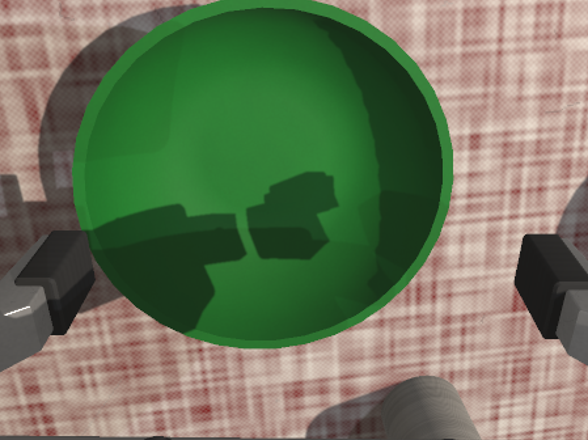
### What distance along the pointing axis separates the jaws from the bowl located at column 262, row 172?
58 mm

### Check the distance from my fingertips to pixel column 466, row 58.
92 mm

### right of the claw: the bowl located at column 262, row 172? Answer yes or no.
No

